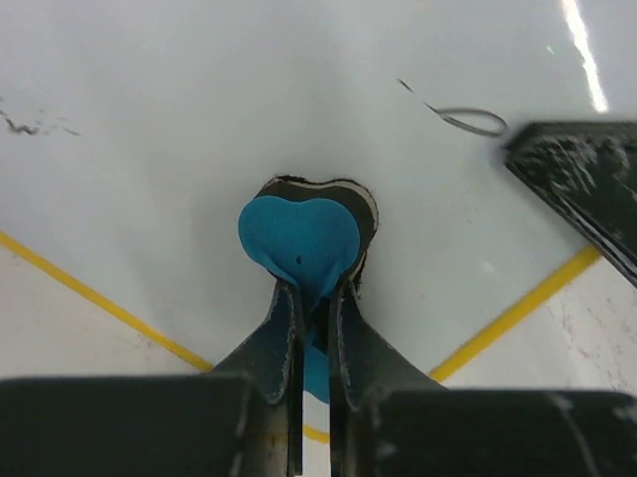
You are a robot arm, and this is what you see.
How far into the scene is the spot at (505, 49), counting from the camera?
Roughly 12.2 centimetres
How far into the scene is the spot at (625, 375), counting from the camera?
Roughly 32.1 centimetres
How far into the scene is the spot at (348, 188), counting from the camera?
Roughly 13.4 centimetres
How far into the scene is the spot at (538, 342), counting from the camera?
Roughly 30.1 centimetres
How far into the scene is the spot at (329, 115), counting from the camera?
Roughly 13.7 centimetres
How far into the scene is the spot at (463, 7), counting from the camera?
Roughly 12.0 centimetres
